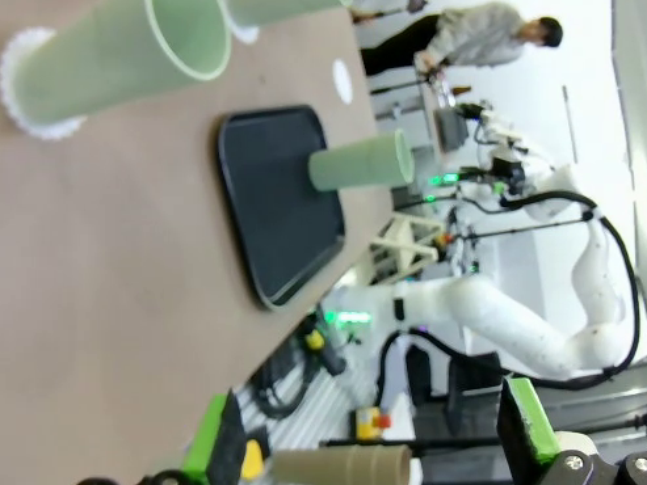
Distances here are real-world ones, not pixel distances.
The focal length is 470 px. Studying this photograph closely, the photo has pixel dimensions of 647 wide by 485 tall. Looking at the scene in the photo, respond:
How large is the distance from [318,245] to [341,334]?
1.445ft

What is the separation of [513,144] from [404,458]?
29.11 inches

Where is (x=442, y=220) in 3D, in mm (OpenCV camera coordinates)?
(708, -130, 2755)

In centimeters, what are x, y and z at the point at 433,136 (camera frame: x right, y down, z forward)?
(57.6, -55.6, 240.4)

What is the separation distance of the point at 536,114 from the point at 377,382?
8.093ft

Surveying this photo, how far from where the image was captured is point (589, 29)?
105.01 inches

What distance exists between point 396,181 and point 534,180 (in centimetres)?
49.4

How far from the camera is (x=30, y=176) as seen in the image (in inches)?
12.64

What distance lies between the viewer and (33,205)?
32.2 centimetres

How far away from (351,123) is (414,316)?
0.48 metres

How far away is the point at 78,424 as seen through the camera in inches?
13.06

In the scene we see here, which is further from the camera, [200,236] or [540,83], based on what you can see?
[540,83]

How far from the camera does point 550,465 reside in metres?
0.09

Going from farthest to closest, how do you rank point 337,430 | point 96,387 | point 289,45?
point 337,430 → point 289,45 → point 96,387

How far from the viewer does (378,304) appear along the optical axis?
1150 millimetres

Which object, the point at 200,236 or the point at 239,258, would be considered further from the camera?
the point at 239,258

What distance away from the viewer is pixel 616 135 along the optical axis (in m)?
2.99

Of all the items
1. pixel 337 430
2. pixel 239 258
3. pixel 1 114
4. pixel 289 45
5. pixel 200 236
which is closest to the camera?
pixel 1 114

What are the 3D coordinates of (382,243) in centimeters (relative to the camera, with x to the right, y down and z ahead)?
(28.2, 0.3, 226.0)

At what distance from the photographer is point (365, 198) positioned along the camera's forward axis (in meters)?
1.07

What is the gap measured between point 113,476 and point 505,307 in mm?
912

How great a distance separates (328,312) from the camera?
116.0 centimetres

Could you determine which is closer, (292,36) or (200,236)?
(200,236)
